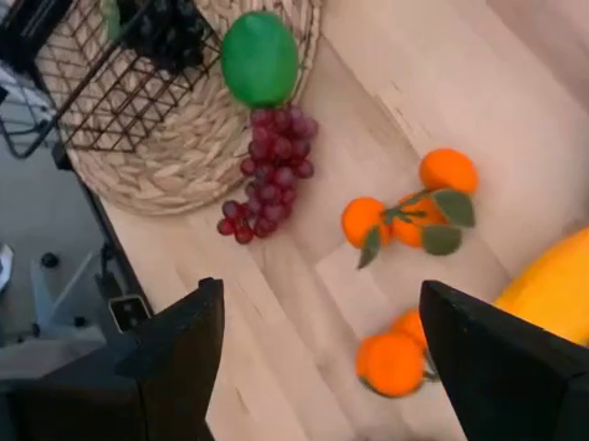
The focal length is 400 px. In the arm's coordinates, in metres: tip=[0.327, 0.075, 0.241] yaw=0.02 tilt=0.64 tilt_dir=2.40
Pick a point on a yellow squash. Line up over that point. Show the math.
Yellow squash: at (579, 286)
Where the gripper would land: (446, 266)
Offset right in the picture ≈ 0.085 m
Offset up in the picture ≈ -0.010 m
Picture right, in the arm's axes = (cos(yaw), sin(yaw)) = (cos(0.02), sin(0.02)) = (1.000, 0.020)
Picture up, in the arm's axes = (-sin(yaw), cos(yaw)) = (-0.020, 1.000)
Move = offset right × picture right + offset up × picture up = 0.085 × (1.000, 0.020) + (-0.010) × (-0.020, 1.000) = (0.085, -0.008) m
Target = tip + move = (0.327, 0.075) + (0.085, -0.008) = (0.412, 0.067) m
Distance to move = √(0.085² + (-0.008)²) = 0.085 m
Already lined up (within 0.02 m)? 0.085 ≥ 0.02, so no
